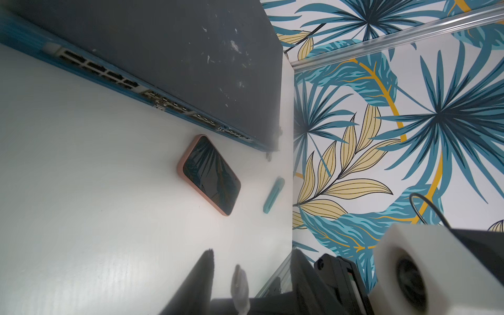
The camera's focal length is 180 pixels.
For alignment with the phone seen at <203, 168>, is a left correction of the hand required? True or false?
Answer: True
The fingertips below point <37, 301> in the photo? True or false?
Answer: False.
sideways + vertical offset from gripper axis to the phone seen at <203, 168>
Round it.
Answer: Move the gripper 8 cm left and 6 cm down.
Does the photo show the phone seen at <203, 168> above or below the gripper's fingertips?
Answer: The phone seen at <203, 168> appears above the gripper's fingertips in the photo.
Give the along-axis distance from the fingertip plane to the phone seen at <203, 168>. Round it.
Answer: 18 cm in the pointing direction.
